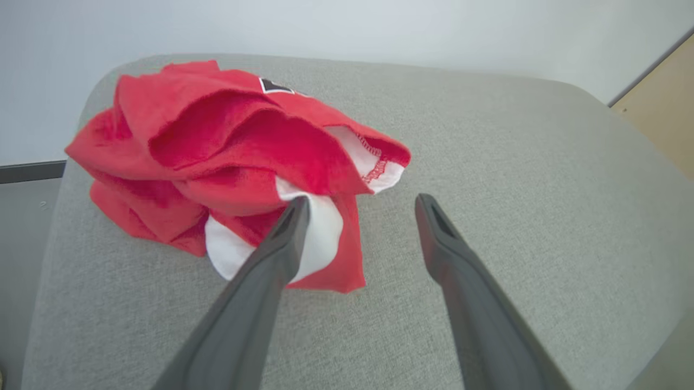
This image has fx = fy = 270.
The spot at pixel [508, 228] is at a depth of 275mm.
Straight-line distance, the spot at pixel [489, 95] to the spot at pixel [134, 340]: 527mm.
Between the spot at pixel [480, 147] and the spot at pixel [508, 228], the distance is 120mm.
Between the spot at pixel [480, 147] and the spot at pixel [474, 28], the lens is nearest to the spot at pixel [480, 147].
When the spot at pixel [489, 95] and the spot at pixel [553, 19] are compared by distance to the camera, the closer is the spot at pixel [489, 95].
For the spot at pixel [134, 340] versus the spot at pixel [624, 179], closer to the camera is the spot at pixel [134, 340].
